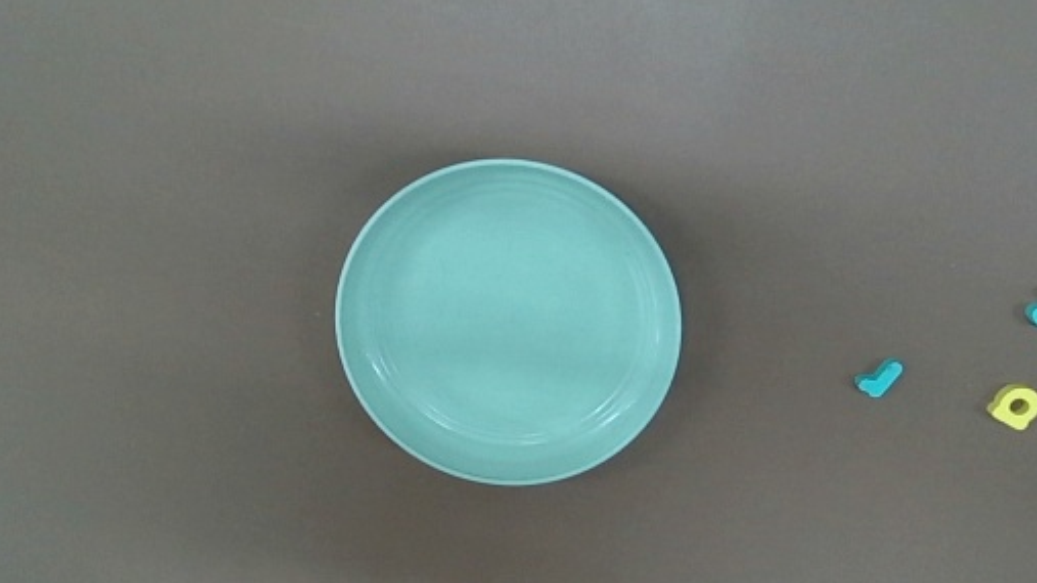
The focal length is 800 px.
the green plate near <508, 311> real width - 19.5 centimetres
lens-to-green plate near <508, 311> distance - 46.7 centimetres
